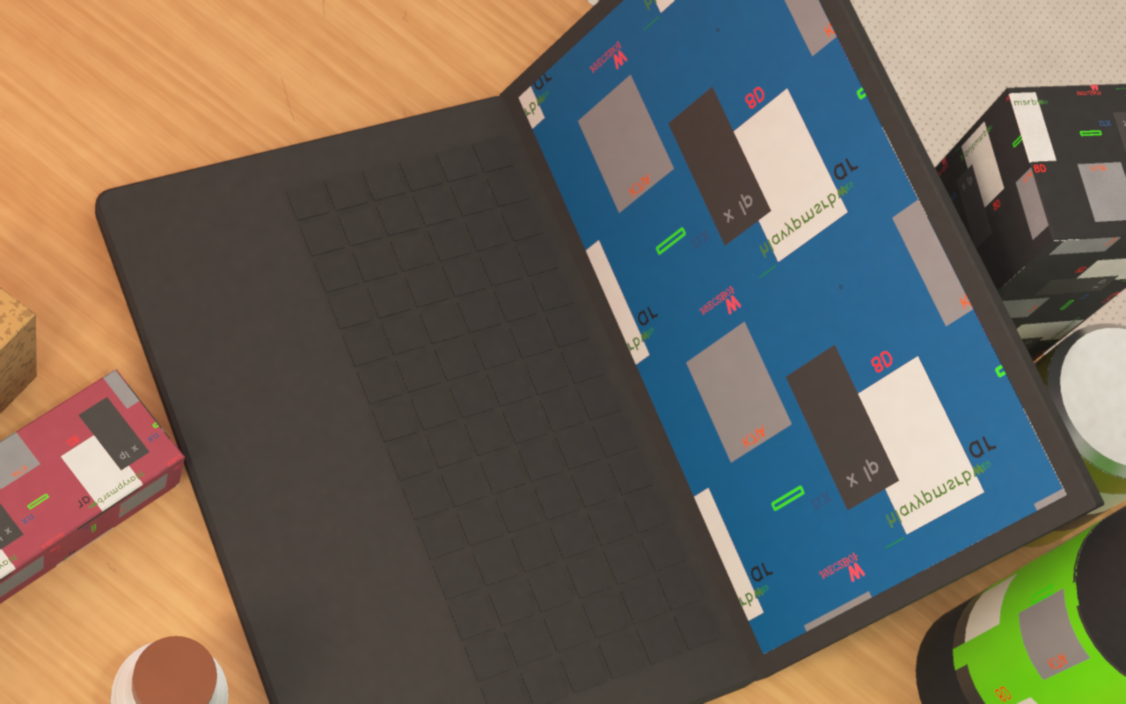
how far away is the laptop at (593, 372) from the camera in this shot 86.0 centimetres.
the depth at pixel (222, 599)? 78.8 centimetres.
Could you tell me how far apart the laptop at (593, 372) and pixel (1125, 703) really are? 27.7 centimetres.
Camera-to-pixel (681, 211) range? 83.2 centimetres.
How much is the distance from pixel (441, 543) to pixel (533, 190)? 18.5 centimetres.
Is pixel (1125, 703) less than 200 centimetres away from where the picture was taken? (Y/N) Y.
Judging from the image, how far is pixel (222, 599) from pixel (681, 211)? 26.4 centimetres.
